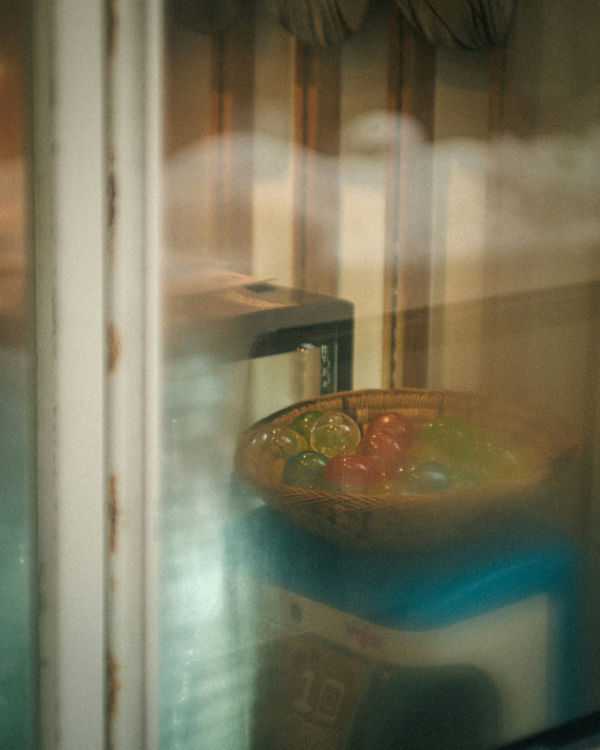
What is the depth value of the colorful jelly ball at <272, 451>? about 87.5 centimetres
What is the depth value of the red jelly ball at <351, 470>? about 88.0 centimetres
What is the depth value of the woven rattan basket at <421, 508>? about 81.6 centimetres
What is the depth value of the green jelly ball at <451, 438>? about 97.8 centimetres
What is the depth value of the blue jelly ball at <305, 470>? about 88.2 centimetres
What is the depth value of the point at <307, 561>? about 85.5 centimetres
